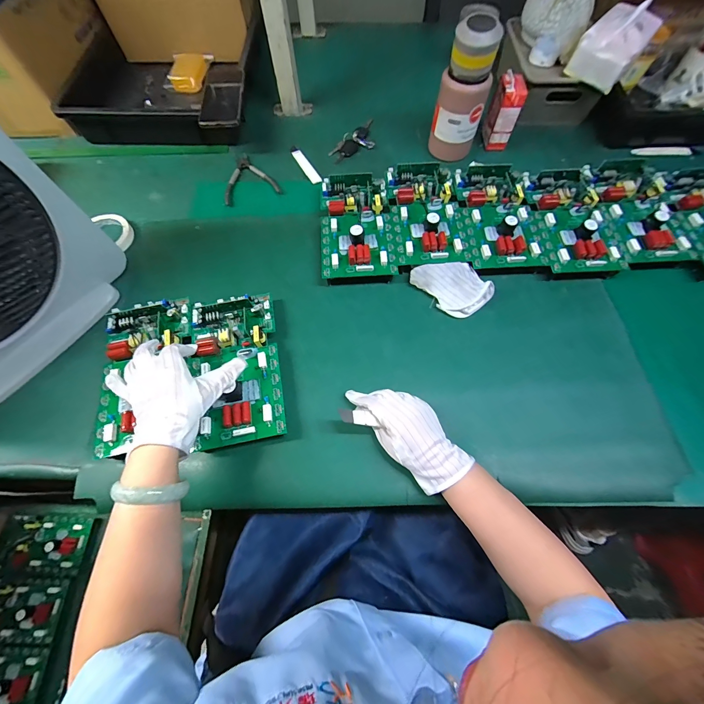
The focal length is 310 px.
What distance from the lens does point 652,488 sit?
41.5cm

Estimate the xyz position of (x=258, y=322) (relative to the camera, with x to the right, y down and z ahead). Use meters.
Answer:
(-0.144, -0.045, 0.488)

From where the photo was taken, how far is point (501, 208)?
55.7 cm

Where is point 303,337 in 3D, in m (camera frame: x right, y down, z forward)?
(-0.079, -0.023, 0.512)

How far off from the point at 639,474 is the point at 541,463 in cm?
12.9

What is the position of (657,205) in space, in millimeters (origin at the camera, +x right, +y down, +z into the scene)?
(529, -254, 545)

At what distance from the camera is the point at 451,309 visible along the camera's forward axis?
50.7 centimetres

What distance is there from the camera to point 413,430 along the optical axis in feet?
1.256

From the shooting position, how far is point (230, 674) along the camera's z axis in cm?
23.5

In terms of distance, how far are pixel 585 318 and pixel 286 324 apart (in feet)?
1.608

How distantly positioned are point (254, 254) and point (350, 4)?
132.8 cm

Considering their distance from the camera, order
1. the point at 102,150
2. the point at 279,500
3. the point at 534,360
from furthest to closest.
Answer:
the point at 102,150
the point at 534,360
the point at 279,500

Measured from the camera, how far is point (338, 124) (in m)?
0.707

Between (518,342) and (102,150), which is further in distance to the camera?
(102,150)

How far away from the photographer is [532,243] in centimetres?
52.4

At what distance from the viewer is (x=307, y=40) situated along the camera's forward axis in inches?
32.75

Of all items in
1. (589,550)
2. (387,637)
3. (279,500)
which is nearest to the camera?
(387,637)

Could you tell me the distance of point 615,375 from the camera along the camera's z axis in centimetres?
48.3

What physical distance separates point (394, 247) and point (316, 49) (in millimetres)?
680

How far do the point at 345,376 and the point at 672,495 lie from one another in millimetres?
458

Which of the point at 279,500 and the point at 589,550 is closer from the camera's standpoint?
the point at 279,500

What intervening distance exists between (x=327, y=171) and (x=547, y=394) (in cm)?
58.7

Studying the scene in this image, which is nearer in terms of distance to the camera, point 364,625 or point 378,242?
point 364,625
